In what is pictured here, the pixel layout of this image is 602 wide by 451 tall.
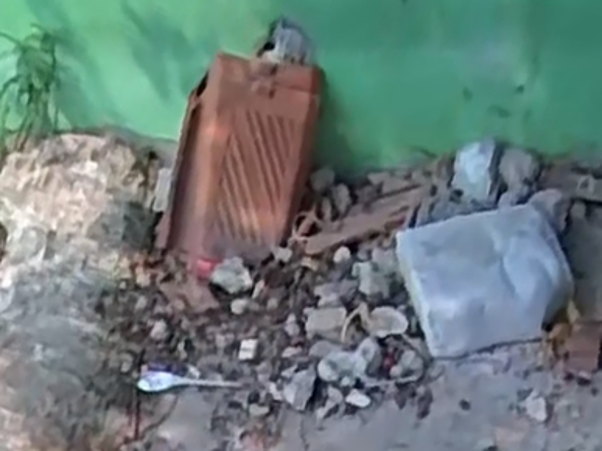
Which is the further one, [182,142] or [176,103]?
[176,103]

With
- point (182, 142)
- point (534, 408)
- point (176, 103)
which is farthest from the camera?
point (176, 103)

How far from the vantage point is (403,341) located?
1527 millimetres

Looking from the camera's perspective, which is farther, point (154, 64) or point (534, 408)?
point (154, 64)

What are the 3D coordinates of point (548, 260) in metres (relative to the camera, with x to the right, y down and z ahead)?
(0.365, 0.052, 1.542)

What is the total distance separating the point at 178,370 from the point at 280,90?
496 millimetres

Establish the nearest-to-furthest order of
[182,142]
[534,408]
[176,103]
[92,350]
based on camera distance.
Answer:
1. [534,408]
2. [92,350]
3. [182,142]
4. [176,103]

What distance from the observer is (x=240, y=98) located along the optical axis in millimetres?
1711

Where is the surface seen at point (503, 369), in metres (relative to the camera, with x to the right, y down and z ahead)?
(0.288, 0.205, 1.488)

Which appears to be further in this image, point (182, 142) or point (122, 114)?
point (122, 114)

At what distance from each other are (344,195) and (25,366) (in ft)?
2.095

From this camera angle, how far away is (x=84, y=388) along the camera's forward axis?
4.911ft

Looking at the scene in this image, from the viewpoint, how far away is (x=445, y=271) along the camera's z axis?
4.986 ft

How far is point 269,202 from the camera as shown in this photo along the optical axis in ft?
5.892

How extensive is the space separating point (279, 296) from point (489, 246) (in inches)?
13.13

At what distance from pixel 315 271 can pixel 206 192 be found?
0.887 feet

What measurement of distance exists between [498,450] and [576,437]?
10.3 cm

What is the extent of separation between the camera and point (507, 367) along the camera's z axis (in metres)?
1.489

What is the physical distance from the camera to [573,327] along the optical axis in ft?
4.883

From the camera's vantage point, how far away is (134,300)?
1.656 meters

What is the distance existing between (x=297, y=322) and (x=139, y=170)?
0.470 metres

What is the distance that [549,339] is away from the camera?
148.9 centimetres

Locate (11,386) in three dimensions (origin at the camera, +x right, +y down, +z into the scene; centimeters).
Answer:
(-39.7, 22.1, 145.9)
